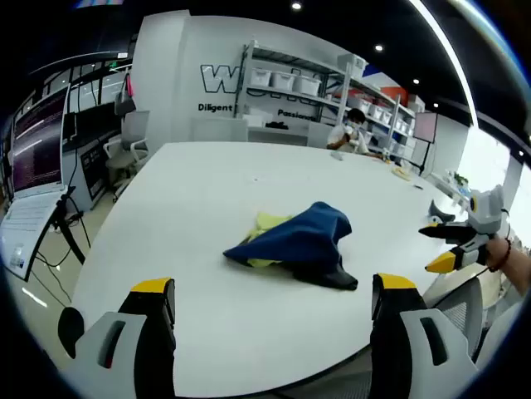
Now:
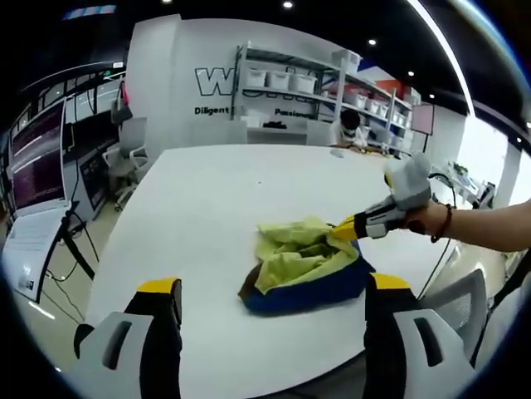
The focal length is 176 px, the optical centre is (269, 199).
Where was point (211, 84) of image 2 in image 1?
[216, 81]
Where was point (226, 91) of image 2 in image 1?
[231, 89]
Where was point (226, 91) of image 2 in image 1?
[230, 89]
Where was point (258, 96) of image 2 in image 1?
[262, 95]
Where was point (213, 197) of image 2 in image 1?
[210, 190]
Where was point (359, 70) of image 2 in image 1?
[364, 75]
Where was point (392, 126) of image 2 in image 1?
[394, 133]
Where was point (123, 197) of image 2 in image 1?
[121, 189]
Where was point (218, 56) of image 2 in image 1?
[224, 53]
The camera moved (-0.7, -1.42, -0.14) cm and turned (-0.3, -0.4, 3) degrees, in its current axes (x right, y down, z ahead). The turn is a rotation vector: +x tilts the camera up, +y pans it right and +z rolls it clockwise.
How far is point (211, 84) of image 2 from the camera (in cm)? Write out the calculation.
In image 1: (216, 81)
Lens distortion: too large to triangulate
Depth: about 214.5 cm
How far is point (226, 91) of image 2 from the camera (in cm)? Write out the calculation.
In image 1: (230, 89)
Lens distortion: too large to triangulate
Depth: about 228.0 cm
